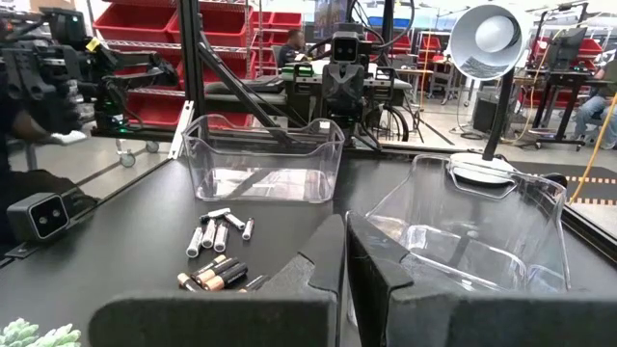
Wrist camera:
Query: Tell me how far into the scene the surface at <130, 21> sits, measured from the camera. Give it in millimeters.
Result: 2716
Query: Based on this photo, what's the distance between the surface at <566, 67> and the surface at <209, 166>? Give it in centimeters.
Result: 550.3
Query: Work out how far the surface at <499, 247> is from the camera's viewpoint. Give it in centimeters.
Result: 41.0
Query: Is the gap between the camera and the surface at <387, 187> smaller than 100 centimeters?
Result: yep
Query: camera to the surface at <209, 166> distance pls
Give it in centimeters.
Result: 49.6
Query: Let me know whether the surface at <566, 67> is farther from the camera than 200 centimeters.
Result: yep
